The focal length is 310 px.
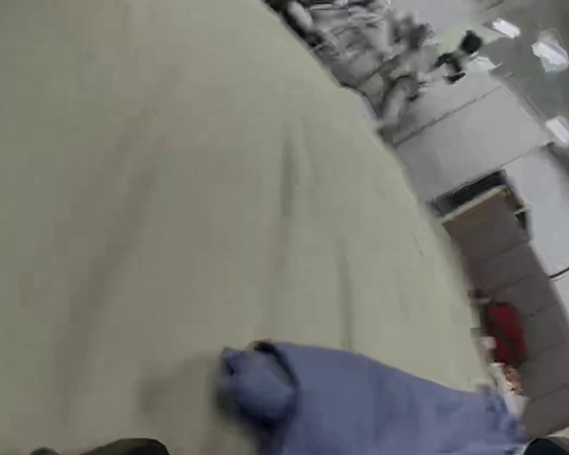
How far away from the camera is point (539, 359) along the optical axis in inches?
30.64

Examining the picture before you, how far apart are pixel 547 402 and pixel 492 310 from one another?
0.419 metres

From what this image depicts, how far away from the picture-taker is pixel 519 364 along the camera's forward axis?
0.825 metres

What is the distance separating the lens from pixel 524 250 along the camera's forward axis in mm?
1019

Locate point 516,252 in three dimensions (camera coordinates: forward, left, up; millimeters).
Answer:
(1038, -957, -65)

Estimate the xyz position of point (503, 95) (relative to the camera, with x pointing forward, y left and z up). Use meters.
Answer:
(2.601, -2.210, 1.562)

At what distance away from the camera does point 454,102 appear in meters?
2.989

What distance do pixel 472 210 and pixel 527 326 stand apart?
0.615 meters

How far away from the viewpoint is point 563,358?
0.714 m

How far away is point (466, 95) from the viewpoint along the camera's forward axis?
2.917m

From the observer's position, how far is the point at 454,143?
280.5 cm

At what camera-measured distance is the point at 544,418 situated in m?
0.656

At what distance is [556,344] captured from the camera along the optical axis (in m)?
0.757

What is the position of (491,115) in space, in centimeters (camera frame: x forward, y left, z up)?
(263.0, -203.8, 128.7)
